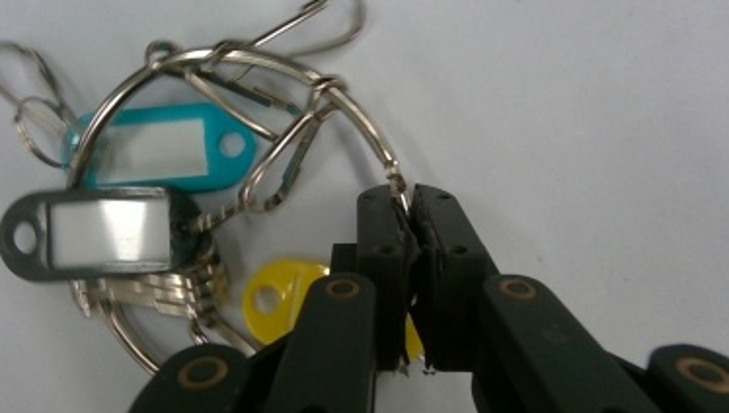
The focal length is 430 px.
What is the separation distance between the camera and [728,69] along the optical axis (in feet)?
0.36

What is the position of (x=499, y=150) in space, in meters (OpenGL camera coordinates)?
(0.036, 0.015, -0.111)

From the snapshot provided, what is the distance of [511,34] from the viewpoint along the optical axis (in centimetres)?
10.8

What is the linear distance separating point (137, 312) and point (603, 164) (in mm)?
130

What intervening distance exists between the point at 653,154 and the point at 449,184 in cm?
5.5

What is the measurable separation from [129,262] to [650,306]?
132 millimetres

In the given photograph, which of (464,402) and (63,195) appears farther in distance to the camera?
(464,402)

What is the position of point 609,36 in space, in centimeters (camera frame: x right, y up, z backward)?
(6.4, 4.5, -10.8)

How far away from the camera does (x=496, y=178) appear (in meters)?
0.11

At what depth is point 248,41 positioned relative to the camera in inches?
4.26

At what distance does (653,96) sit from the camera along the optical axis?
0.11m

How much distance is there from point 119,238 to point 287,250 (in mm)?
39

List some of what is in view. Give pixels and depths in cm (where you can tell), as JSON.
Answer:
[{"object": "teal tag", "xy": [160, 147], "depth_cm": 10.8}, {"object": "yellow tag", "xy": [281, 300], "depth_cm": 10.9}, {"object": "large metal ring", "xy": [211, 53]}, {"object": "black tag", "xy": [102, 230], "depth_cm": 9.3}]

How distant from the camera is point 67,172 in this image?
0.355ft

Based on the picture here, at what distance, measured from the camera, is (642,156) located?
11.1 cm

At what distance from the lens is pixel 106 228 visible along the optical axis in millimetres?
93
